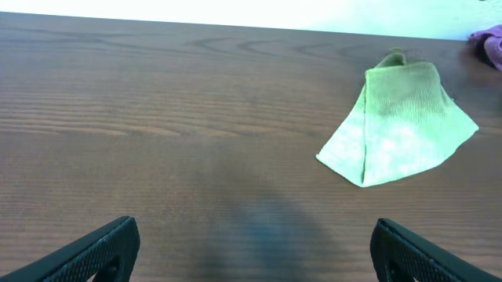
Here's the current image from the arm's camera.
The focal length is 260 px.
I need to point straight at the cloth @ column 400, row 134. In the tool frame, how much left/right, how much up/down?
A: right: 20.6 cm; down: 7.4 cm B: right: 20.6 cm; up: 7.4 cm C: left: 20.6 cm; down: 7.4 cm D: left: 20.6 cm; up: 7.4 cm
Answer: A
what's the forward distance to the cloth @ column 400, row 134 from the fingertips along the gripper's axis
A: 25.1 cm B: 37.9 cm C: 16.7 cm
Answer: A
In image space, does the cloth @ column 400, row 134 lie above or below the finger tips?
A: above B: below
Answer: A
